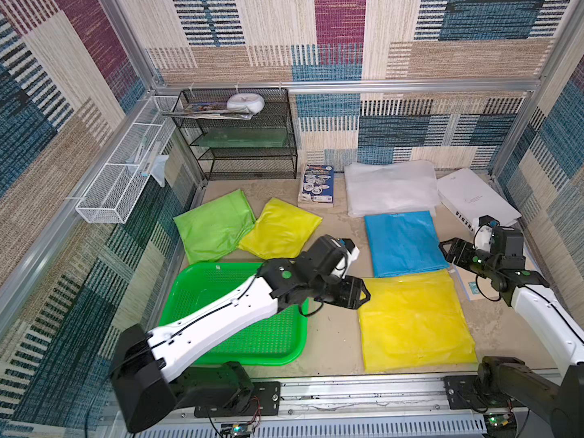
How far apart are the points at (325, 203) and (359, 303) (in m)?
0.500
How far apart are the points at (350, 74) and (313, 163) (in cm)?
38.3
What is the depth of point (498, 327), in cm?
85.6
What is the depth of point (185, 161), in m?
1.158
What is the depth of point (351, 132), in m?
1.123
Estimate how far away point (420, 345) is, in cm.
81.9
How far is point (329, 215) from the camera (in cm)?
111.0
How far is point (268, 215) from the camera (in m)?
1.069
